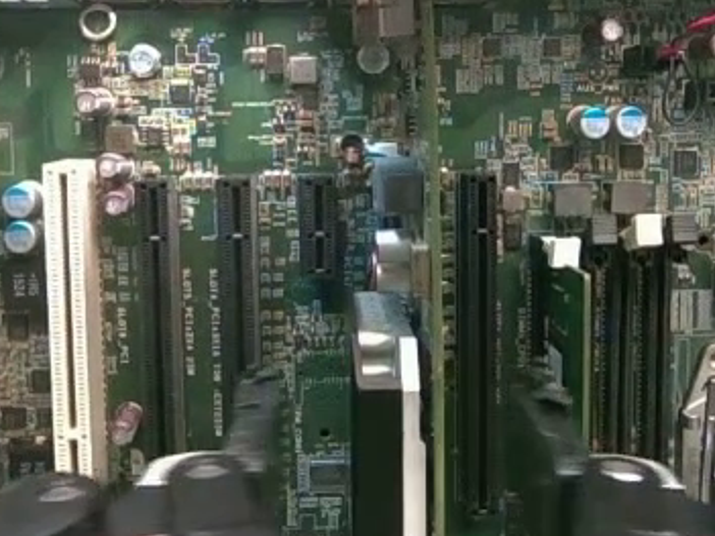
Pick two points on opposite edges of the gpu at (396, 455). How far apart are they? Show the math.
Real span ≈ 1.3 cm
Edges: (353, 455), (424, 455)
Span in pixels = 424 − 353 = 71 px
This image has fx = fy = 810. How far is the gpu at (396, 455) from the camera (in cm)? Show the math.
Distance = focal length × real span / span in pixels = 810 × 1.3 / 71 = 14.8 cm
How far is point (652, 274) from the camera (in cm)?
20.9
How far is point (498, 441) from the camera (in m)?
0.21
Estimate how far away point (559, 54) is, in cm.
20.9
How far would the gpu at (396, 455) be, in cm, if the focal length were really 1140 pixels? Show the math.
Distance = focal length × real span / span in pixels = 1140 × 1.3 / 71 = 20.9 cm
